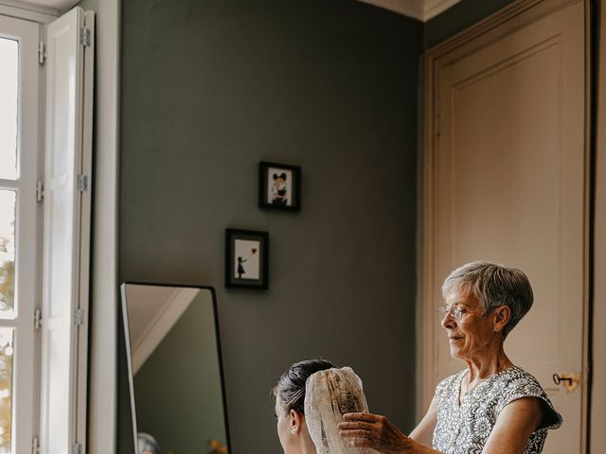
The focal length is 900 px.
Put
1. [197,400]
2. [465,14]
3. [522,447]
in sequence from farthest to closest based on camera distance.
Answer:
[465,14], [197,400], [522,447]

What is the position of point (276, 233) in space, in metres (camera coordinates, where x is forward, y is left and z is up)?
(4.25, 0.12, -0.03)

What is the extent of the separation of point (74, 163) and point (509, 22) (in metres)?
2.09

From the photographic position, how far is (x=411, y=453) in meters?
2.40

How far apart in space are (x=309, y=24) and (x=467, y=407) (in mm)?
2349

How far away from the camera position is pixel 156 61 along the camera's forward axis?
3994mm

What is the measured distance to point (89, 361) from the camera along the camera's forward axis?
12.8ft

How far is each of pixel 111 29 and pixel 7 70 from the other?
0.55 meters

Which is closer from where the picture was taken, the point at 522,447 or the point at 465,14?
the point at 522,447

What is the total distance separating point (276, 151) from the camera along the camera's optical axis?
428 cm

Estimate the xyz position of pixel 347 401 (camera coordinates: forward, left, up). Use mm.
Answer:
(2369, -116, -458)

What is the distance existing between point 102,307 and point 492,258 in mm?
1788

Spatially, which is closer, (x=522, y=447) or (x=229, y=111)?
(x=522, y=447)

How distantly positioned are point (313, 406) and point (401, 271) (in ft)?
7.71

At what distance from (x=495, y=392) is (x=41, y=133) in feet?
8.13

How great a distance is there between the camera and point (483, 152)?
4.33 meters

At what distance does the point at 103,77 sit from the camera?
3.97 metres

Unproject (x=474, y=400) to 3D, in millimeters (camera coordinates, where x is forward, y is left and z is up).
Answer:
(2732, -520, -526)

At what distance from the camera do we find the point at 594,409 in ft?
11.9

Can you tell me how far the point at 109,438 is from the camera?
12.2 ft

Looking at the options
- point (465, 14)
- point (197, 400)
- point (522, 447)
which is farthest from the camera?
point (465, 14)

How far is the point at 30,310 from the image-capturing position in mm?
4023

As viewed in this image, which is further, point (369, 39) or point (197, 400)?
point (369, 39)
